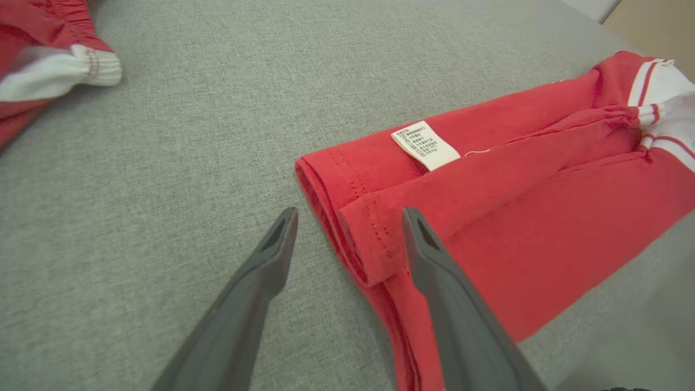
> What's the range from the camera to point (613, 182)? A rough figure will do. Tell me briefly.
The range from the camera to point (613, 182) is 0.18 metres.
> How far away from the viewer does point (484, 311) sit? A rough figure will do. Tell me briefly.
The distance between the lens and point (484, 311) is 0.06 metres.
> i need the depth for point (272, 338)
A rough figure will do. Tell me briefly.
In camera coordinates, point (272, 338) has a depth of 0.10 metres.
